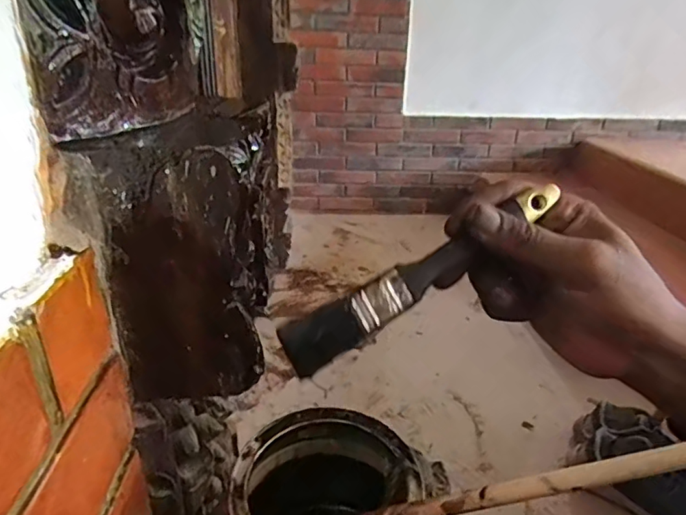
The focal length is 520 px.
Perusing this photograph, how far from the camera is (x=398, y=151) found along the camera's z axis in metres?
2.099

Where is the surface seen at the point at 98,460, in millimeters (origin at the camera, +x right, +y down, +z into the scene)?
(-113, 94, 242)

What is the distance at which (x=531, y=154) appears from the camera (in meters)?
2.076

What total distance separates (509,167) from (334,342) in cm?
198.5

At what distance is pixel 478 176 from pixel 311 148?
679 millimetres

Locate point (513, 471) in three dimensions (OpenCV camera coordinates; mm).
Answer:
(358, 449, 1095)

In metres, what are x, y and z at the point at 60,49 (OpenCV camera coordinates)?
(-0.120, -0.088, 0.222)

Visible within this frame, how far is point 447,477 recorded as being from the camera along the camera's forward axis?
3.180 feet

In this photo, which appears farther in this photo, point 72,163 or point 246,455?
point 246,455

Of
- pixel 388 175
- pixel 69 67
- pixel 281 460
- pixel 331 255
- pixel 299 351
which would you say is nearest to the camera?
pixel 69 67

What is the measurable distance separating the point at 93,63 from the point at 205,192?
75 millimetres

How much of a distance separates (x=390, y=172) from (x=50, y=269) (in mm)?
1938

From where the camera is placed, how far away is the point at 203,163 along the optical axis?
0.775 ft

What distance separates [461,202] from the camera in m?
2.116

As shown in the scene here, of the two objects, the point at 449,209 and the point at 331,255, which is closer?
the point at 331,255

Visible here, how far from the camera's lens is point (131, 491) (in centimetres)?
27.9

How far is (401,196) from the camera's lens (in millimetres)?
2132

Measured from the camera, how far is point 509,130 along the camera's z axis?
2.040 metres

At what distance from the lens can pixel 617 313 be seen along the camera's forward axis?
0.276 m

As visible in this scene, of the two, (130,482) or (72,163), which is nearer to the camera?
(72,163)

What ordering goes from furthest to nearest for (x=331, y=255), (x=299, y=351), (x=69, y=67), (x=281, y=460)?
1. (x=331, y=255)
2. (x=281, y=460)
3. (x=299, y=351)
4. (x=69, y=67)

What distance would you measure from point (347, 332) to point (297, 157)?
1898 millimetres

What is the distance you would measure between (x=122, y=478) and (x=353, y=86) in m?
1.870
